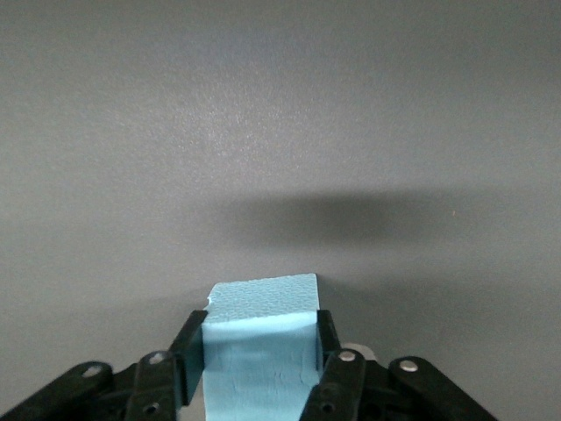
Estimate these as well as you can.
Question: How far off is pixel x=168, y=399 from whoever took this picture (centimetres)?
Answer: 8.8 centimetres

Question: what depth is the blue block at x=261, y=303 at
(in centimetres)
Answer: 15.6 centimetres

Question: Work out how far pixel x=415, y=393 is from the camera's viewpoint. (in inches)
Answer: 3.8 inches

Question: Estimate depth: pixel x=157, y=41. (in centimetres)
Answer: 17.2 centimetres

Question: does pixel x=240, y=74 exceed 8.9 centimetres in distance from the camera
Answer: yes

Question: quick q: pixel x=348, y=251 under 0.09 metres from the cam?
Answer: no

